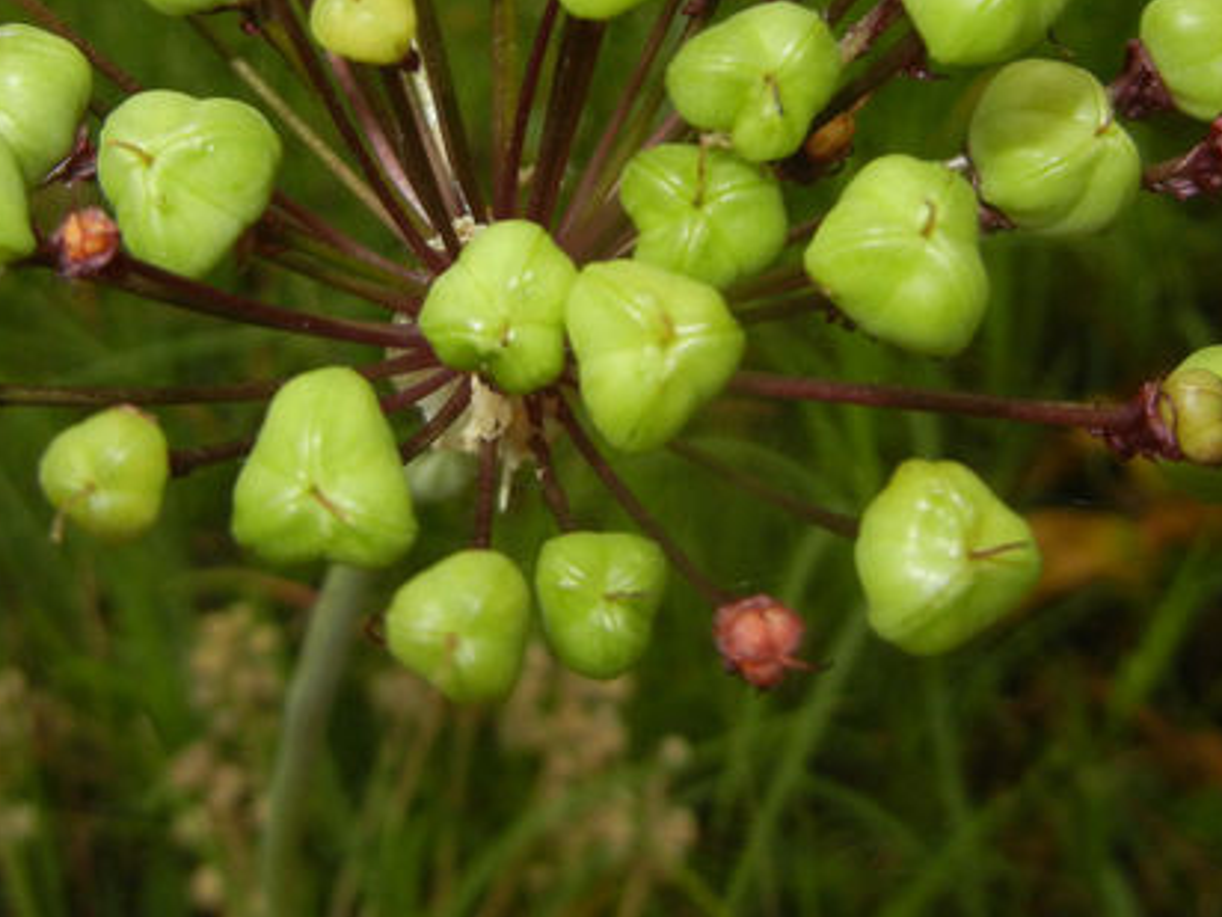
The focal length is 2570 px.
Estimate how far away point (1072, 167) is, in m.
0.145
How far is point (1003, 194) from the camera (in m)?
0.147
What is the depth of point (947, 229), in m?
0.139
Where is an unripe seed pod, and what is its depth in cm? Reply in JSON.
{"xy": [324, 476], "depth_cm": 13.5}
